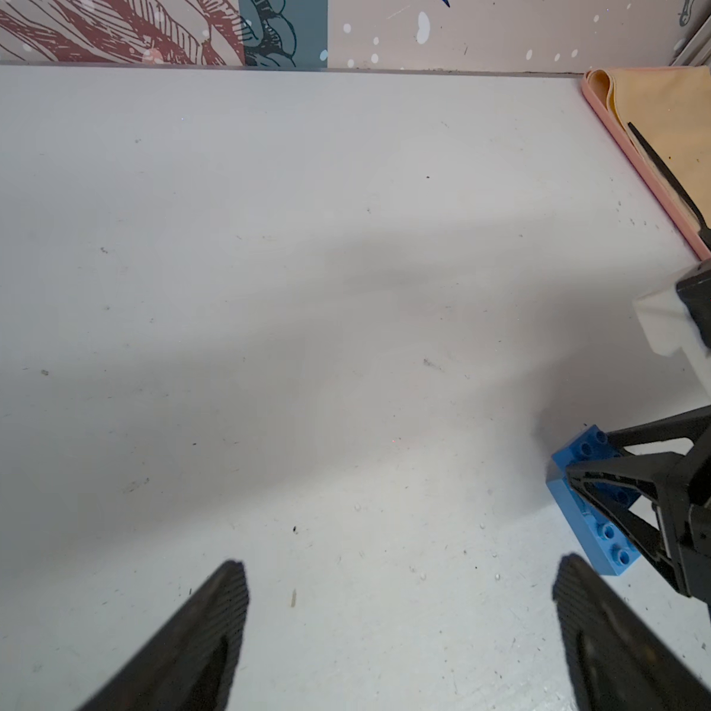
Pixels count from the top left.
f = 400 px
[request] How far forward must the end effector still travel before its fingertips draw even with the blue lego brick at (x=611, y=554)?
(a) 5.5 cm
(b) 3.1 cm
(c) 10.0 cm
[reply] c
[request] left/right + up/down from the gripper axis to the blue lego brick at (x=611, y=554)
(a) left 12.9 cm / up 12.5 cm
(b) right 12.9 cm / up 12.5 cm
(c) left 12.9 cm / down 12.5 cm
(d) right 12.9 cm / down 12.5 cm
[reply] d
